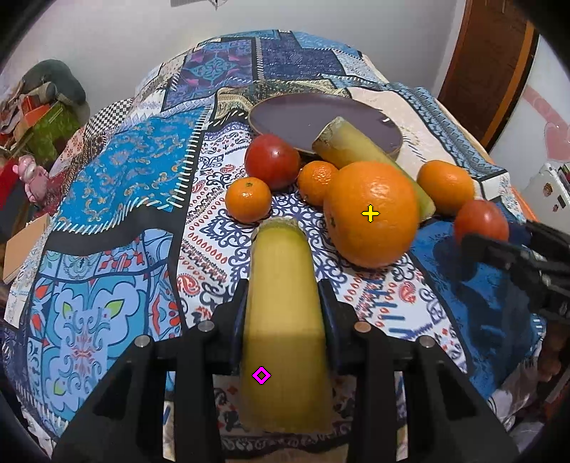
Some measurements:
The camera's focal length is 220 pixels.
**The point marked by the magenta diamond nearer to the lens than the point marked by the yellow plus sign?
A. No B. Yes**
B

